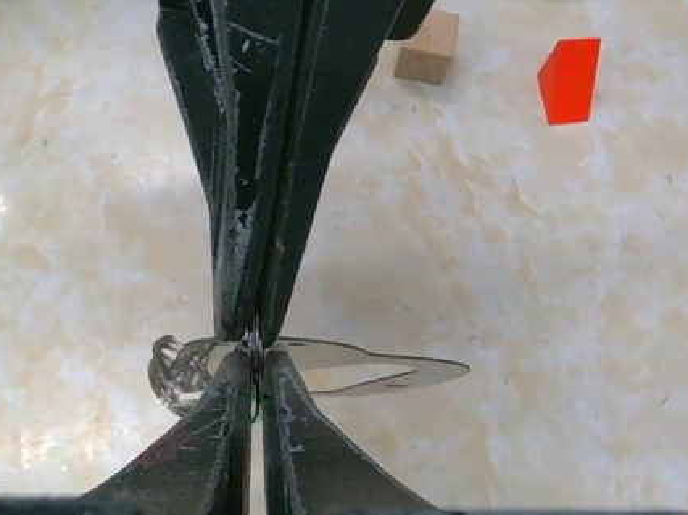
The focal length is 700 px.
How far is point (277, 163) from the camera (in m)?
0.117
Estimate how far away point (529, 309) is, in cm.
37.8
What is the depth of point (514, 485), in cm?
35.0
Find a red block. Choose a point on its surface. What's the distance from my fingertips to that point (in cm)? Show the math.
Where the fingertips would meet: at (260, 369), depth ~ 14.9 cm
Red block: at (566, 79), depth ~ 40.0 cm
Ahead = object depth - fingertip depth = 40.0 - 14.9 = 25.1 cm
Right of the fingertips ~ 17.0 cm
Down from the fingertips ~ -13.2 cm
Straight-line distance = sqrt(ahead**2 + right**2 + down**2) = sqrt(25.1**2 + 17.0**2 + (-13.2)**2) = 33.1 cm
